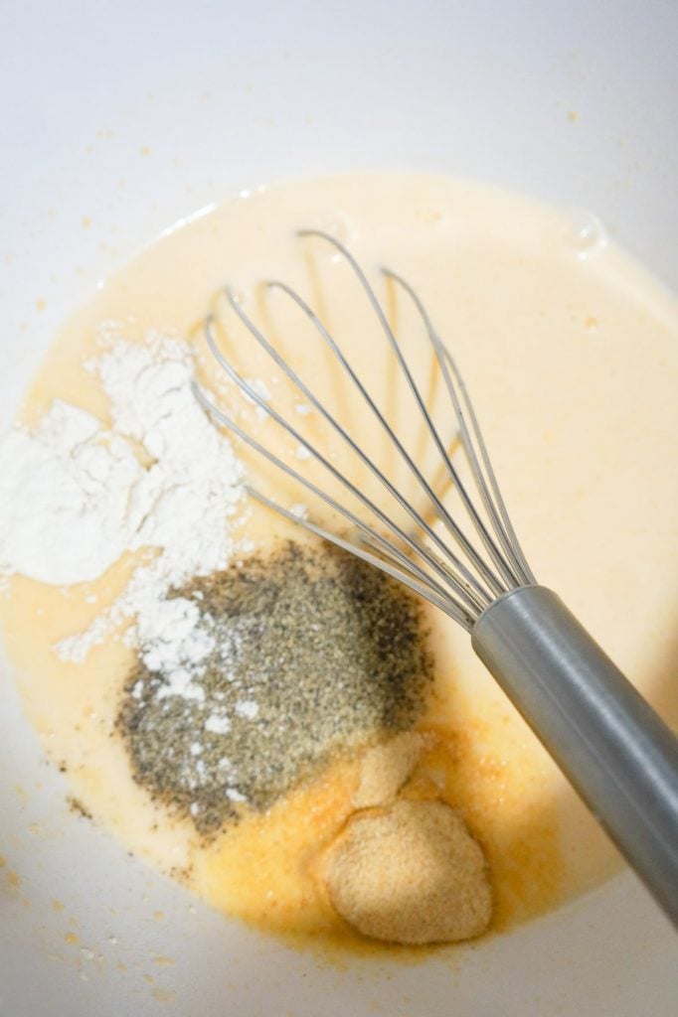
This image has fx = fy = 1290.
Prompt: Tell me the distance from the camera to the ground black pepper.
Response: 377 millimeters

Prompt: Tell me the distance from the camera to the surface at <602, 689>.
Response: 286 millimeters

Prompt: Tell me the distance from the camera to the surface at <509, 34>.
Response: 394 millimeters

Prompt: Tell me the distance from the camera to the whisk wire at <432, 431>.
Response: 361 millimeters

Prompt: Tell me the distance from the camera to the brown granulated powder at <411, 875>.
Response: 359 millimeters

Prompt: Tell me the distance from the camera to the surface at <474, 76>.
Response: 405 millimeters

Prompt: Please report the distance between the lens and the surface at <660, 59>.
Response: 380 millimeters

